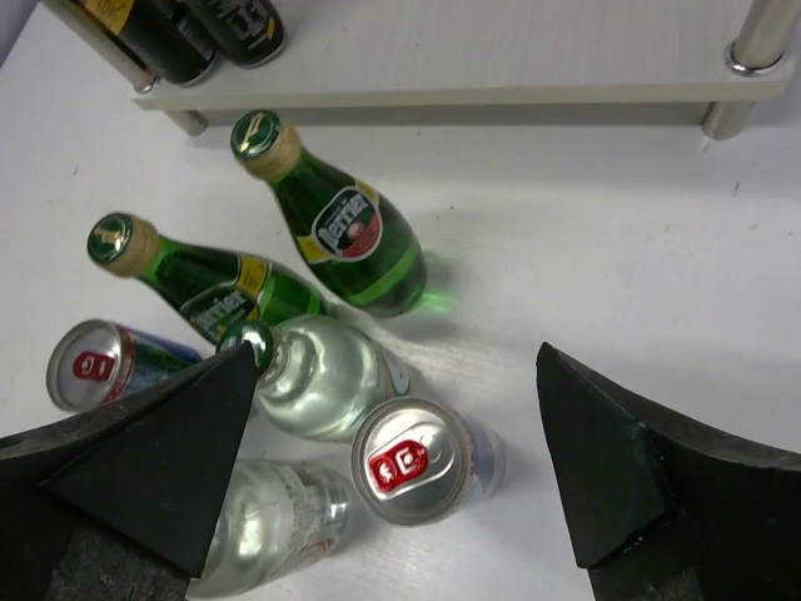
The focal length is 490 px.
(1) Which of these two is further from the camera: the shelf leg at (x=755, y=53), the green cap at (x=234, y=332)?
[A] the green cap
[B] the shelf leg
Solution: [B]
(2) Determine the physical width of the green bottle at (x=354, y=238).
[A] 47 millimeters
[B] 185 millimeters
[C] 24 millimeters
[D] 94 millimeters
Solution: [A]
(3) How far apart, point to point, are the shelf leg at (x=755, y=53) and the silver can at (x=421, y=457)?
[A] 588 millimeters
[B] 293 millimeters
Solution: [B]
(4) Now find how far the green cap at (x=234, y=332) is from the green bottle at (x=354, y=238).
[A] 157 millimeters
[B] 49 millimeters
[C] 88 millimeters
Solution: [C]
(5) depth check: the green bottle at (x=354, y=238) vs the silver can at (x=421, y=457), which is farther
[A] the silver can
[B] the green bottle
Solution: [B]
